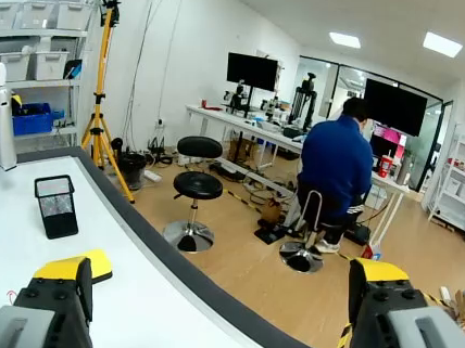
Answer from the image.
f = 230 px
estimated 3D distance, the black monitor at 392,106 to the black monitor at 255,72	147cm.
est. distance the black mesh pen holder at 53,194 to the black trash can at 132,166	165cm.
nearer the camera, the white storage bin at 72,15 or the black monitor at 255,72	The white storage bin.
